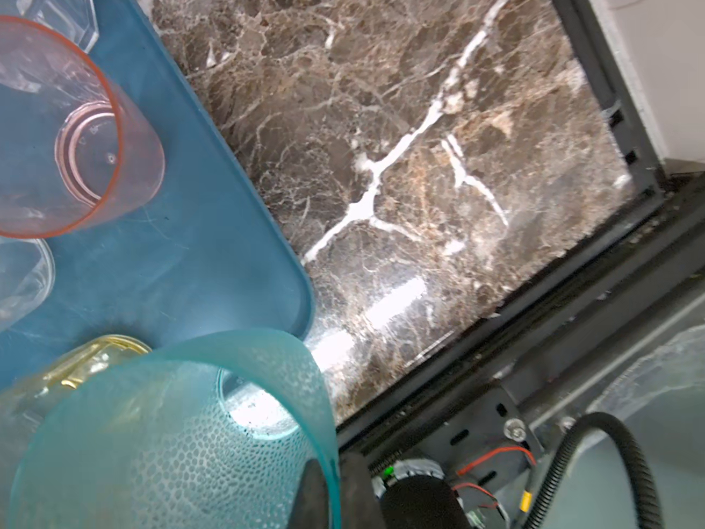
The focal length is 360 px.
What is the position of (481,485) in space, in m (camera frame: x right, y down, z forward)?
(0.092, 0.148, 0.262)

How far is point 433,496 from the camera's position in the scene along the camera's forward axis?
233 millimetres

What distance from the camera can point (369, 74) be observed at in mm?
223

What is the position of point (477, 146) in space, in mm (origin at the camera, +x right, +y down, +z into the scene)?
(80, -71, 240)

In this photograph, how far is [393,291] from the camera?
0.814 feet

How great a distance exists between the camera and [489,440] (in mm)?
257

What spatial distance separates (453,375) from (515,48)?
20.6 cm

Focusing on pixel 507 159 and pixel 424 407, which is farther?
pixel 424 407

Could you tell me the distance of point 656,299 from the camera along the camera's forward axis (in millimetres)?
277

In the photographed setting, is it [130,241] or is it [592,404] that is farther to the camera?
[592,404]

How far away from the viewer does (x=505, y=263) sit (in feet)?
0.841

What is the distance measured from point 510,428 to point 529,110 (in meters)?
0.201

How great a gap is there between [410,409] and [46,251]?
255 mm

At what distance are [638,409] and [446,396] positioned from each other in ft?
0.495

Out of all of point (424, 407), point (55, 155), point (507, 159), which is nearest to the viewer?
point (55, 155)

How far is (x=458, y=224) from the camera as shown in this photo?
0.247 metres

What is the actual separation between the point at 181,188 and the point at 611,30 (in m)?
0.332

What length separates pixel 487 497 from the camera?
263 mm

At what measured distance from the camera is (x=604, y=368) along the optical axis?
0.906 ft

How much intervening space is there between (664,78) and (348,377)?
0.309m

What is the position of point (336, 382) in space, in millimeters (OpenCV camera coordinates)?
(-12, 77, 252)

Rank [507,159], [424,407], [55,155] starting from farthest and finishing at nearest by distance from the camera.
[424,407] → [507,159] → [55,155]

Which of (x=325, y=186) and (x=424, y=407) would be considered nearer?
(x=325, y=186)
